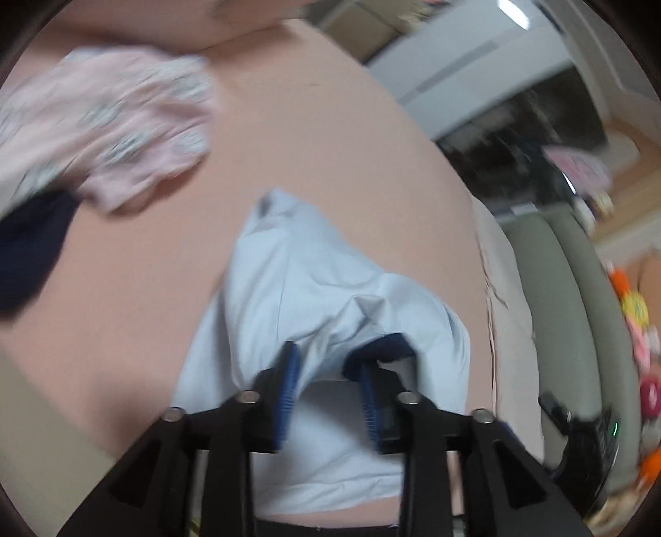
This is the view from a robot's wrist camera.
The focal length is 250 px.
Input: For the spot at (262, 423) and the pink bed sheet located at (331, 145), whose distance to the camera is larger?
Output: the pink bed sheet located at (331, 145)
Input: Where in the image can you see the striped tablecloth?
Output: not in this picture
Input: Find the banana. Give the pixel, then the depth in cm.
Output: no banana in view
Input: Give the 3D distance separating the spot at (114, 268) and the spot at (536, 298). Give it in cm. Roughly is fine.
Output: 136 centimetres
